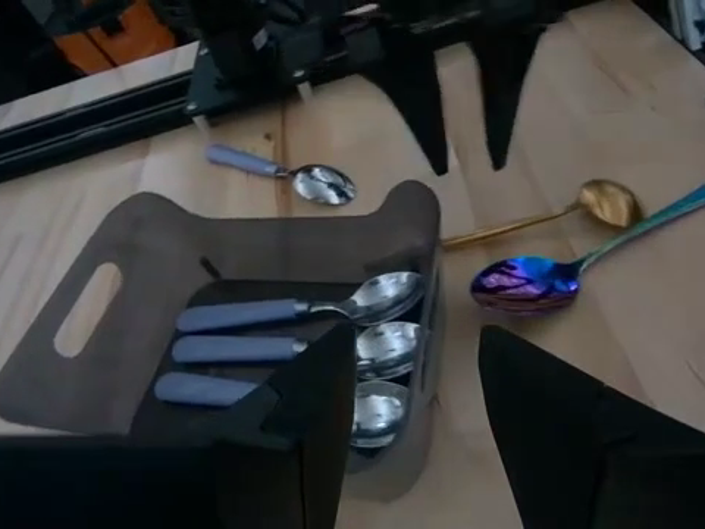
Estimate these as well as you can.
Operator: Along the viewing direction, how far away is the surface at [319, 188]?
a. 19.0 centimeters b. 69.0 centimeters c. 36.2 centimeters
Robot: c
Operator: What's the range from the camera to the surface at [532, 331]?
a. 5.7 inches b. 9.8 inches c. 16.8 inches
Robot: b
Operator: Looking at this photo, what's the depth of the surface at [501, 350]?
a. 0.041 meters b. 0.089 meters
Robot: b
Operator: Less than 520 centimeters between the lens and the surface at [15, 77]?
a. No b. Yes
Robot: b
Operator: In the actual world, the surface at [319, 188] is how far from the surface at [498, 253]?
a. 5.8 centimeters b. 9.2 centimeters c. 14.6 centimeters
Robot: c
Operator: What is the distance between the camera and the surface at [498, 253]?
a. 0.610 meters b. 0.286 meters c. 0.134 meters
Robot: b
